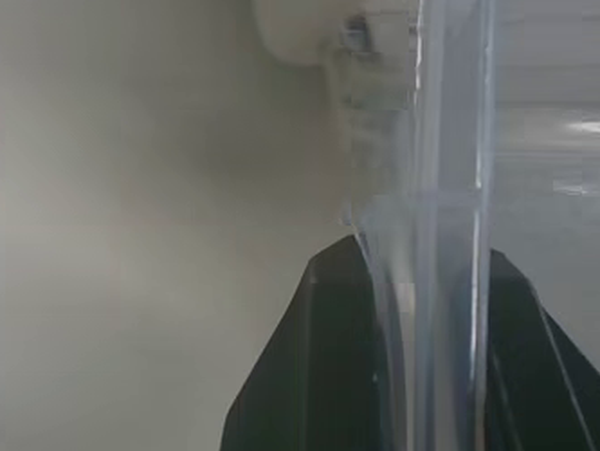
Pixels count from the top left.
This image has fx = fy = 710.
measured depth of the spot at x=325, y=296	7.5 centimetres
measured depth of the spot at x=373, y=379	6.6 centimetres
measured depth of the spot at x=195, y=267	15.3 centimetres
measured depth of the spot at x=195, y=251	15.3 centimetres
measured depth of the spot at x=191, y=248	15.3 centimetres
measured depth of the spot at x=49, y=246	14.8 centimetres
